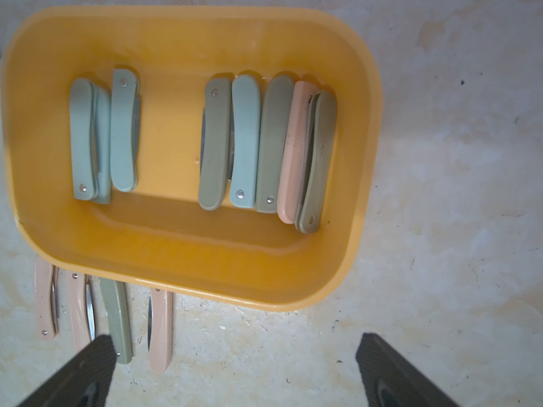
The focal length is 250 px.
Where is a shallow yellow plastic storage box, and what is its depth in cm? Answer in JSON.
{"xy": [227, 254], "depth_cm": 21.2}
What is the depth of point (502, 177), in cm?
18.2
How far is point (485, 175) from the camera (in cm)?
18.3
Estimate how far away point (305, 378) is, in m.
0.236
